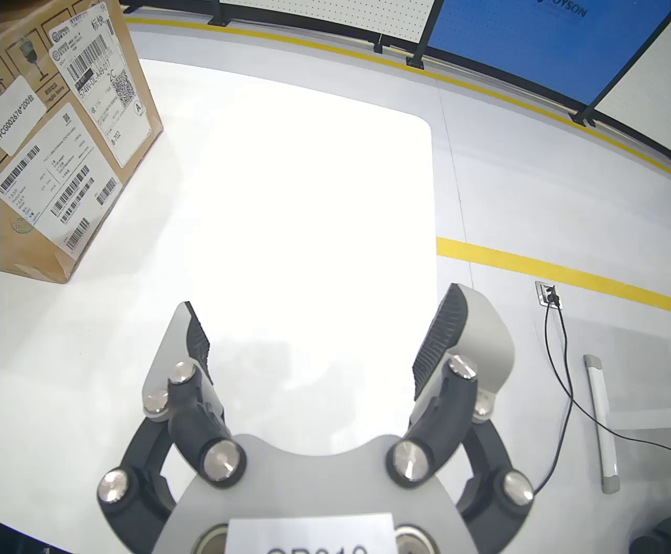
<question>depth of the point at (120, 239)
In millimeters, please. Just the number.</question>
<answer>244</answer>
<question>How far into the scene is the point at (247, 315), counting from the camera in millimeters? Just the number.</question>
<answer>231</answer>
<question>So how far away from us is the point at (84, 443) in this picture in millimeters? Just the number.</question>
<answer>175</answer>
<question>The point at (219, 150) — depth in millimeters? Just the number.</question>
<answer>312</answer>
